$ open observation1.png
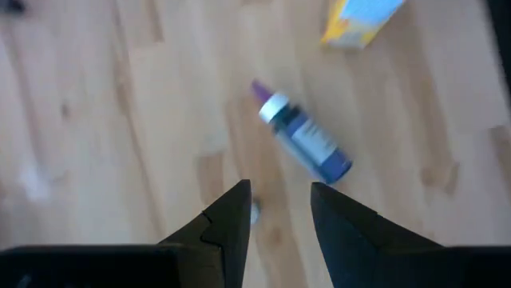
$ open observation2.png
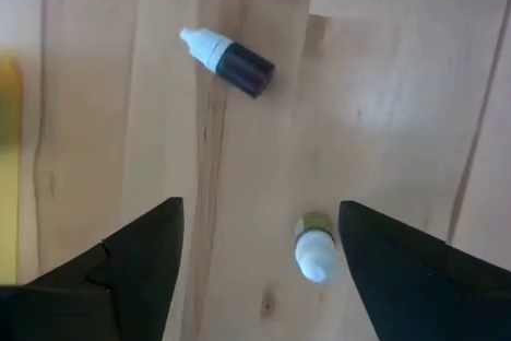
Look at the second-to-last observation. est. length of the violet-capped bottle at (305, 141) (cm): 11.9
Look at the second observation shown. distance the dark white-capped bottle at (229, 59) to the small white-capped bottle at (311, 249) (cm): 9.3
